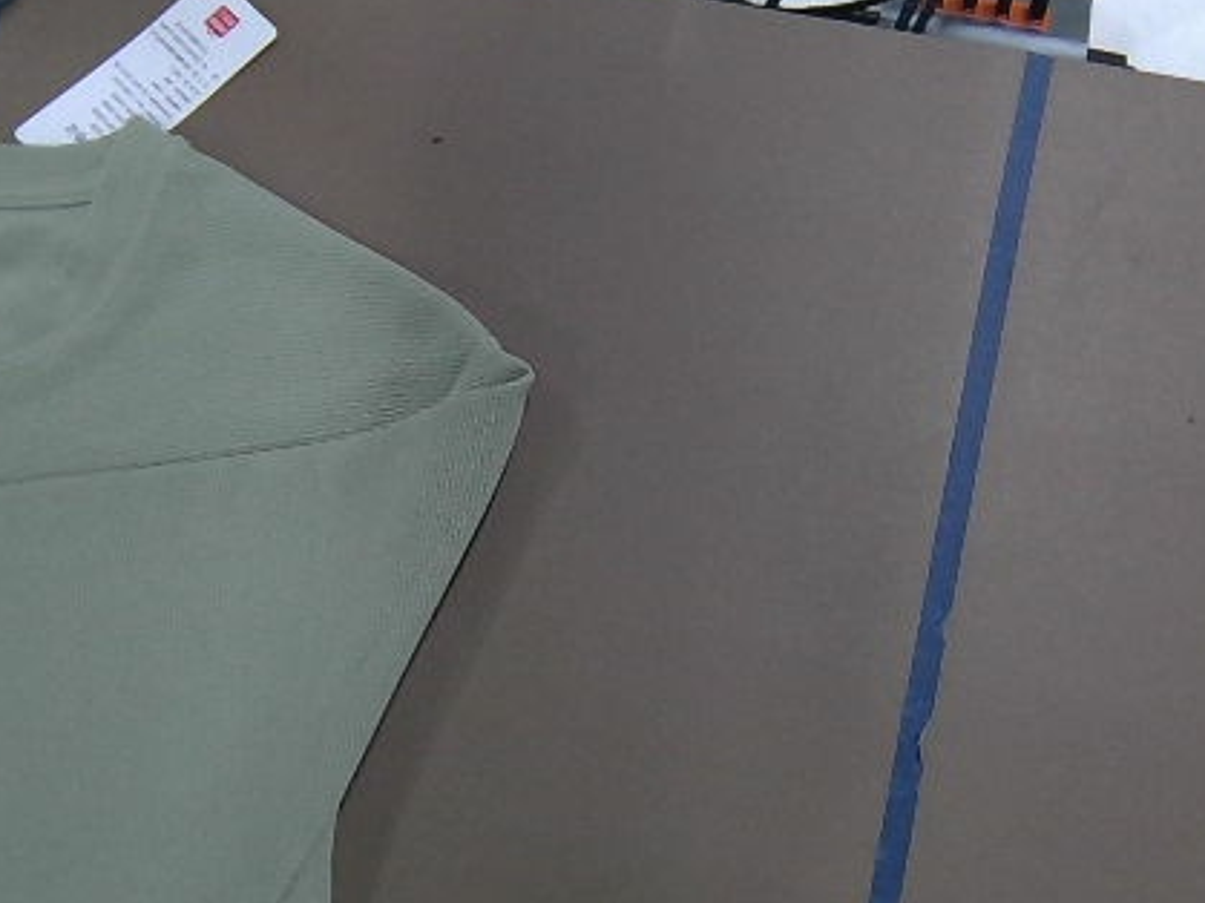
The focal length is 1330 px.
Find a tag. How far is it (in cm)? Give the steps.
Pixel: (208, 33)
Endpoints: (81, 139), (249, 4)
Apparent size = sqrt((249 - 81)^2 + (139 - 4)^2) = 216 px
Actual size: about 8.3 cm
Distance from the camera = focal length * actual size / apparent size = 1330 * 8.3 / 216 = 51.1 cm
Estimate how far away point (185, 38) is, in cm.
51.1
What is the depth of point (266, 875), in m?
0.429
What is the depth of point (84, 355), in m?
0.481
